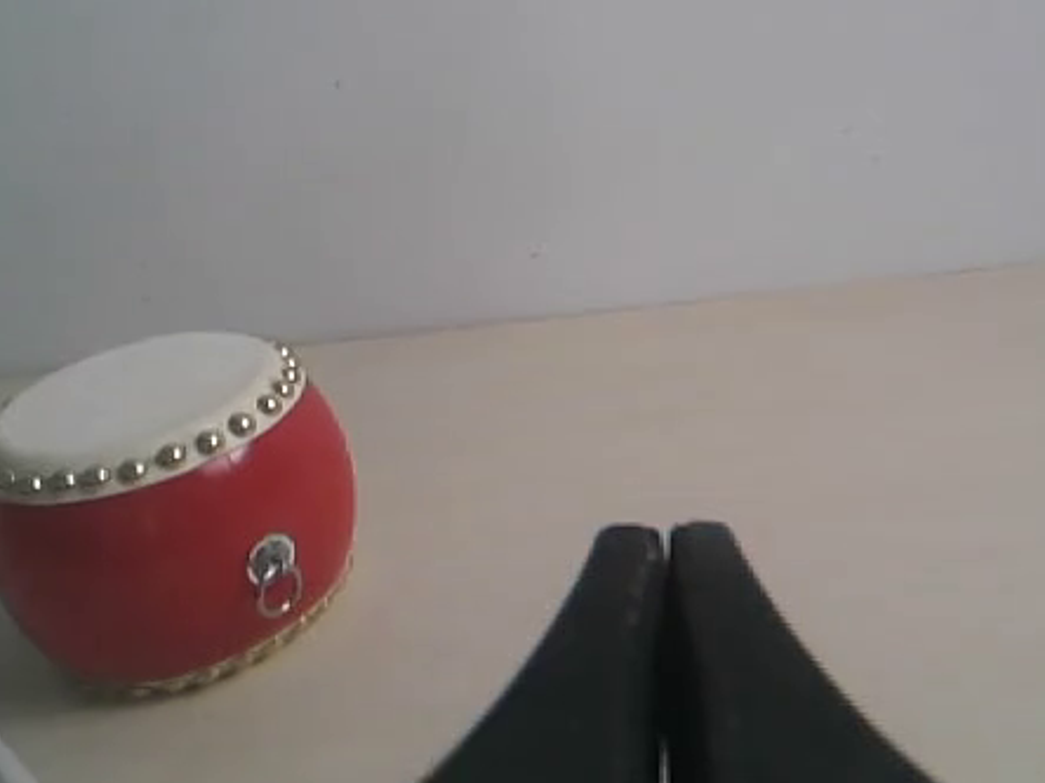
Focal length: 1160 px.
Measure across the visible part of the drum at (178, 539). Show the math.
True size ≈ 14.3 cm
Edge pixels: (108, 351), (229, 673)
Size in pixels = √((229 - 108)² + (673 - 351)²) = 344 px
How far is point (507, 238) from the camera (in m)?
0.711
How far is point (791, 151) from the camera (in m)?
0.682
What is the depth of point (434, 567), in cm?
48.3
